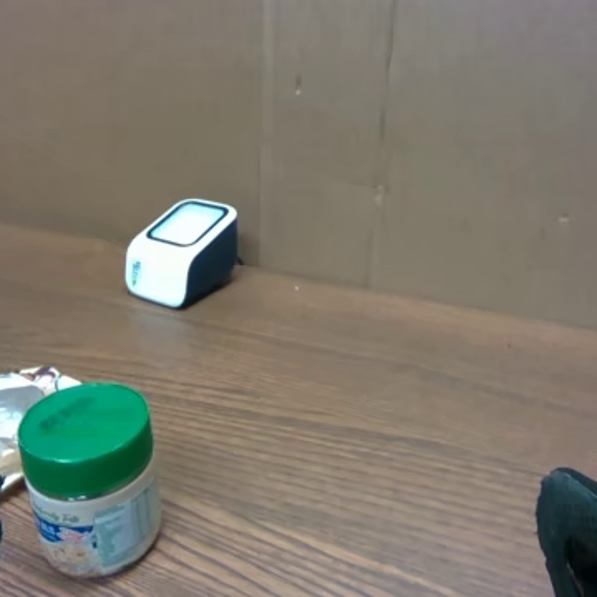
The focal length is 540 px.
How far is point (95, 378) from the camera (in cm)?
45.9
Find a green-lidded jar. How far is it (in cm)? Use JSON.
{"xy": [85, 438], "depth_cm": 26.5}
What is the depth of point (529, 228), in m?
0.56
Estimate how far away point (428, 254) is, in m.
0.61
